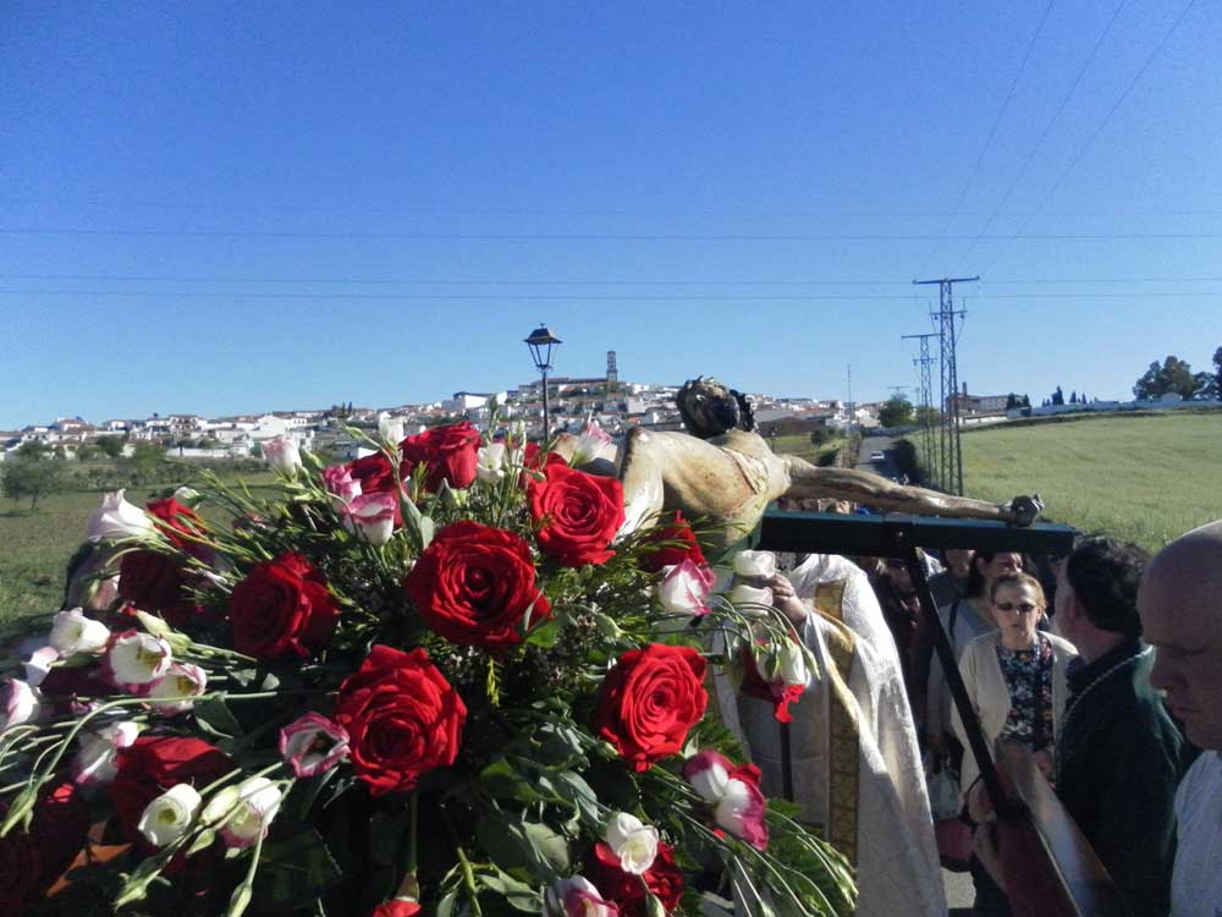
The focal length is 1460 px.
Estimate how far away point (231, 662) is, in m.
1.062
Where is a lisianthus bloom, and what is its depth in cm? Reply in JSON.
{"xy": [730, 795], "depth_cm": 104.7}
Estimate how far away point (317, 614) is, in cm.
104.7
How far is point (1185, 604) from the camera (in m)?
1.229
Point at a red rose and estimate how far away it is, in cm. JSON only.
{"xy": [398, 719], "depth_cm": 96.9}
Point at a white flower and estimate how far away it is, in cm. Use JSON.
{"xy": [247, 812], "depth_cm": 94.3}
